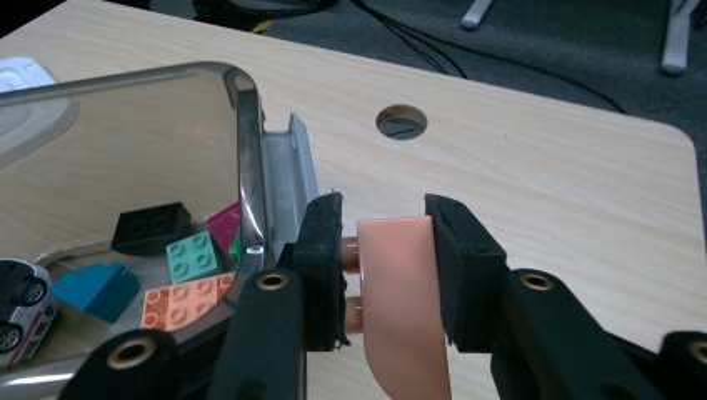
Determine whether the teal block at (x=192, y=254) is narrower than 10 millimeters. Answer: No.
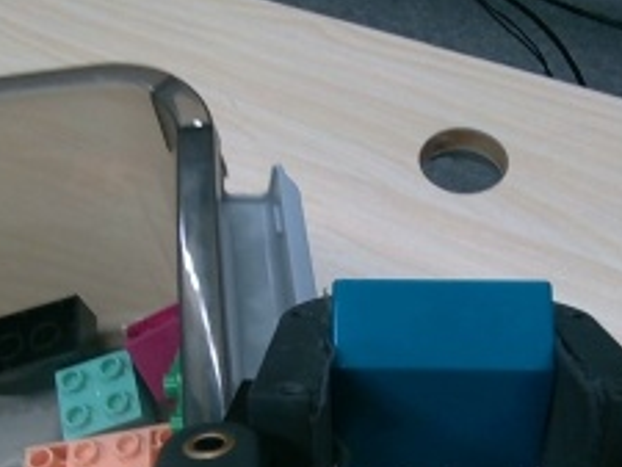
Determine whether the small blue plastic building brick at (x=103, y=396) is narrower than 80 millimeters. Answer: Yes.
